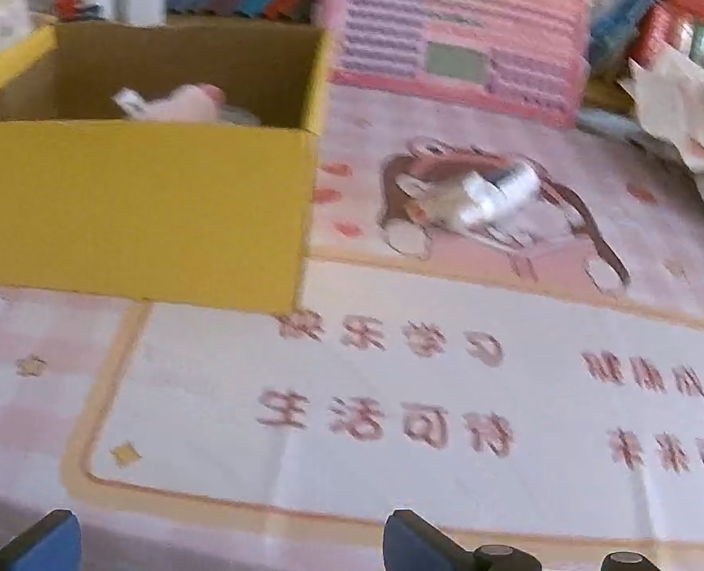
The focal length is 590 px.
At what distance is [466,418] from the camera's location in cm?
31.6

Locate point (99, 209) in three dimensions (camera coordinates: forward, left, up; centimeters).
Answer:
(30.6, 13.6, 4.5)

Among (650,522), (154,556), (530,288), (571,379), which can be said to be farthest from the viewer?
(530,288)

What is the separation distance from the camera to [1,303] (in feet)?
1.085

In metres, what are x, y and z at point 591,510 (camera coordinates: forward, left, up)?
(0.281, -0.131, -0.111)

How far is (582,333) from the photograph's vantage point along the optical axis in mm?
391

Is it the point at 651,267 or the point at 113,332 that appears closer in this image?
the point at 113,332

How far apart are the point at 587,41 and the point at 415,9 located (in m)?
0.260

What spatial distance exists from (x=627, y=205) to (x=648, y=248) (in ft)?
0.254

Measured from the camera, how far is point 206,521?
9.64 inches

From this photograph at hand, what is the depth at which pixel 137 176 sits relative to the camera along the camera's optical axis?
0.961 feet

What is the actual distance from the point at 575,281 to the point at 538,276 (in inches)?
1.29

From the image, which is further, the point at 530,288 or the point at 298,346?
the point at 530,288

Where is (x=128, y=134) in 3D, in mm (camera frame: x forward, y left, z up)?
(277, 108, 78)

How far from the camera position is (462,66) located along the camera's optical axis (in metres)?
0.674

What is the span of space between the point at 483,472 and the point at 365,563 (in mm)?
82

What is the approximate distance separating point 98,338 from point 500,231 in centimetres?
31.5

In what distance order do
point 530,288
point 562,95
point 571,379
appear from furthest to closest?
point 562,95 → point 530,288 → point 571,379

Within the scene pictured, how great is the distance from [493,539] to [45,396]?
0.796ft

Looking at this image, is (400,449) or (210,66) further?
(210,66)

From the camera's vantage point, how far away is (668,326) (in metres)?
0.418

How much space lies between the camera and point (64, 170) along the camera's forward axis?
11.39 inches

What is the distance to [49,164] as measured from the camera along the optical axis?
0.287 m
